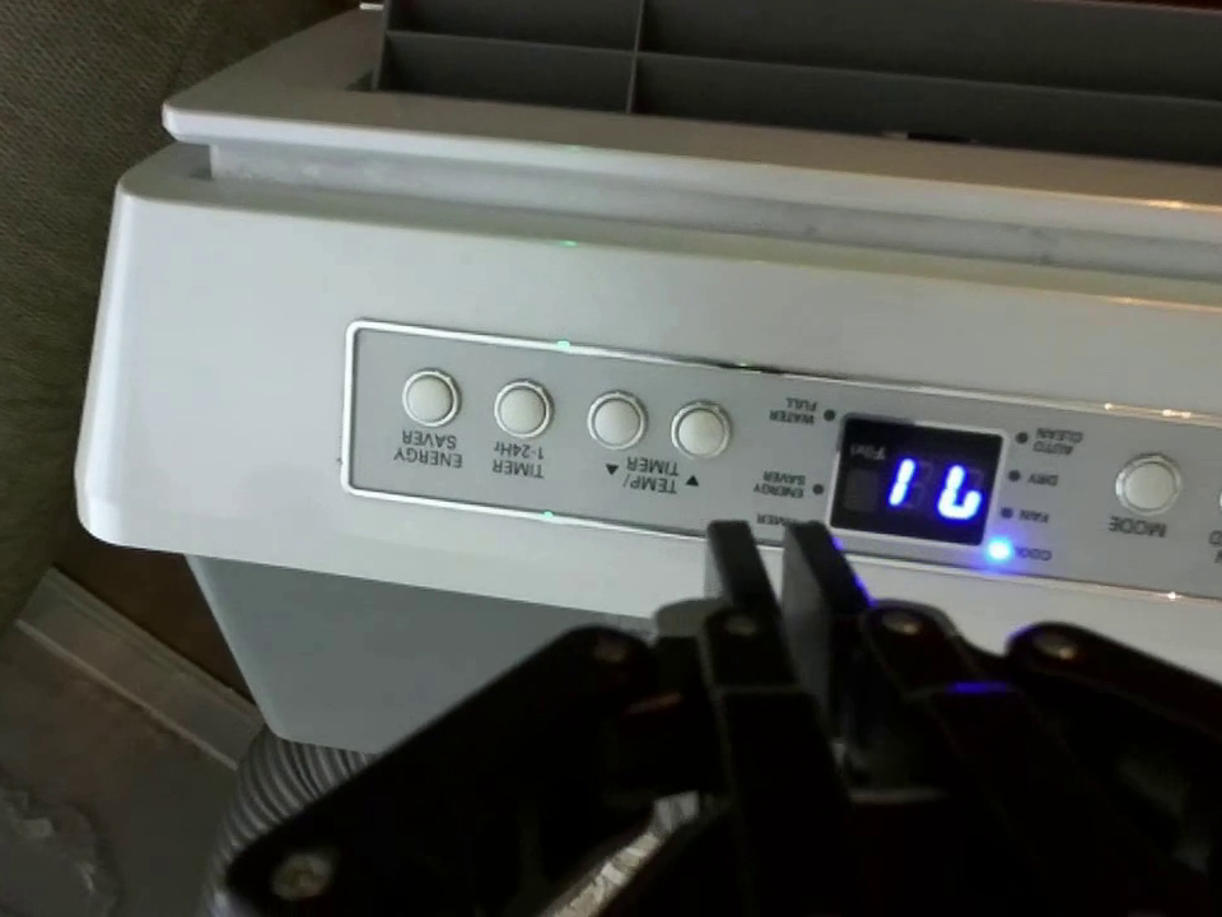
Can the hand, opened 9 cm, get around the display at (918,469)?
=> yes
Estimate the camera's range to the display at (918,469). A rough figure will do.
=> about 24 cm
